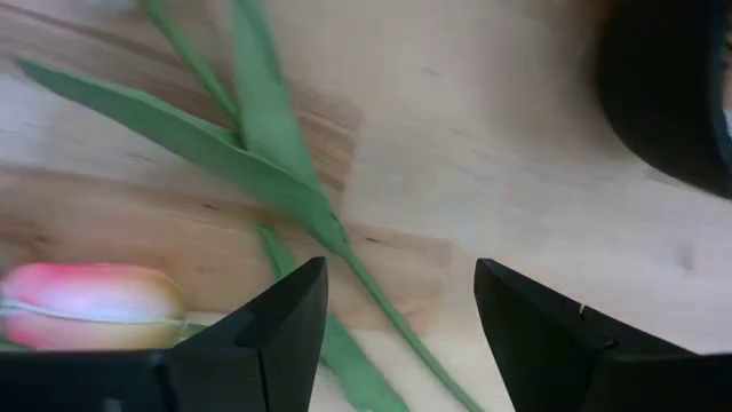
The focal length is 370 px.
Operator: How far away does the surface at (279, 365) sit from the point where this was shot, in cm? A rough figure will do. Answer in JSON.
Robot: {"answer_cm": 7}
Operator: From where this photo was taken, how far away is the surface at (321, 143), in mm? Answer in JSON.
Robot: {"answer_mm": 144}
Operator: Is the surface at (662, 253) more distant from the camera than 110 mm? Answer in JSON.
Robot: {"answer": true}
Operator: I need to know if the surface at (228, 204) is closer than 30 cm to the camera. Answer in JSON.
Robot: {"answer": true}
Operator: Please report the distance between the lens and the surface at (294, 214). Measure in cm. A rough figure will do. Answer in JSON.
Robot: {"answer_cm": 15}
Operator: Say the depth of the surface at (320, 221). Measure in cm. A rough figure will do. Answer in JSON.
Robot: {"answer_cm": 15}
